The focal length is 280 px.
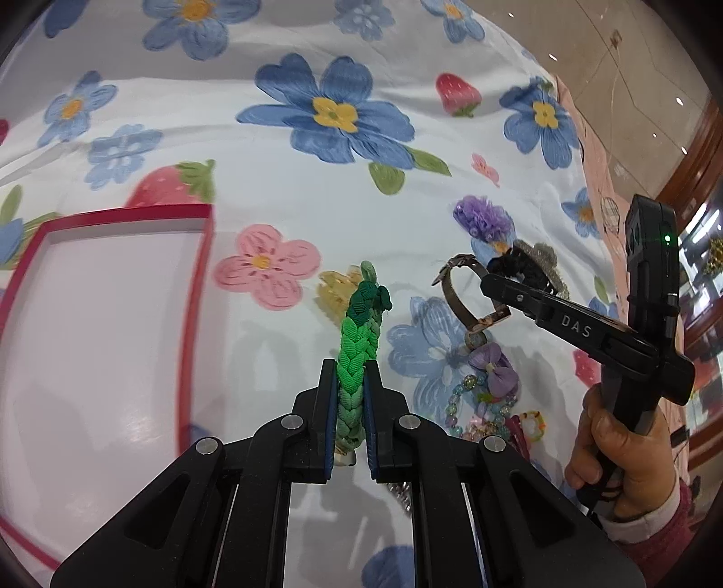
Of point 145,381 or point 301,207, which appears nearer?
point 145,381

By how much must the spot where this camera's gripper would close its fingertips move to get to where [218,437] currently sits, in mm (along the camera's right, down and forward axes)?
(-74, 45, 2)

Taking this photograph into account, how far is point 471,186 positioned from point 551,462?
0.405 m

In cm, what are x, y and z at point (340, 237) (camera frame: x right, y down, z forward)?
(-0.7, -5.4, 24.4)

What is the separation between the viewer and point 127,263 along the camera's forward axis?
17.7cm

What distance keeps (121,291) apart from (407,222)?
0.277m

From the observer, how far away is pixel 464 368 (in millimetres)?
208

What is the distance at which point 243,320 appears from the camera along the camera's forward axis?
7.14 inches

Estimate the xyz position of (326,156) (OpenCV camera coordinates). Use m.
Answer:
(-0.026, -0.170, 0.304)

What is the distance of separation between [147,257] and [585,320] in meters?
0.303

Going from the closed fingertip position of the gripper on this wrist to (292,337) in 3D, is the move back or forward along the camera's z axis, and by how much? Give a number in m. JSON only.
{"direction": "forward", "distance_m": 0.053}

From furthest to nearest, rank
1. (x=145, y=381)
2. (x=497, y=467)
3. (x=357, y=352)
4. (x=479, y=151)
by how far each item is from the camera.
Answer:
1. (x=479, y=151)
2. (x=145, y=381)
3. (x=357, y=352)
4. (x=497, y=467)

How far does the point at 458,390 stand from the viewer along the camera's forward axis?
0.194 metres

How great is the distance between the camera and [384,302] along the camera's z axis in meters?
0.145

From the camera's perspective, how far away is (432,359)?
0.204m

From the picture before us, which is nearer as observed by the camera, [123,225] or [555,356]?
[123,225]

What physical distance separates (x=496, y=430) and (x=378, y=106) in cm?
49.2

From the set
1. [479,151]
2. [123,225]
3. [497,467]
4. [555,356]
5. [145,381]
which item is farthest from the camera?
[479,151]

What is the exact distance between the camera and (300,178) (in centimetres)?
27.0

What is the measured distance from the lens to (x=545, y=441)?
17.8 centimetres

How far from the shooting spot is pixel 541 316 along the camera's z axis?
0.136 m

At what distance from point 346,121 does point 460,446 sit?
440mm

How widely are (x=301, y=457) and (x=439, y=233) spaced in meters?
0.280

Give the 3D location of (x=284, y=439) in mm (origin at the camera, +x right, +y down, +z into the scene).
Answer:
(-17, 39, 68)

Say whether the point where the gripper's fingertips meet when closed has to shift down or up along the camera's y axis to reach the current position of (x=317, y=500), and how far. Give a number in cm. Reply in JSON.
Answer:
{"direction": "down", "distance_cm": 7.9}

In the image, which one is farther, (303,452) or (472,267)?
(472,267)

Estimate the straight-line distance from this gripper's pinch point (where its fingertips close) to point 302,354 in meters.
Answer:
0.057
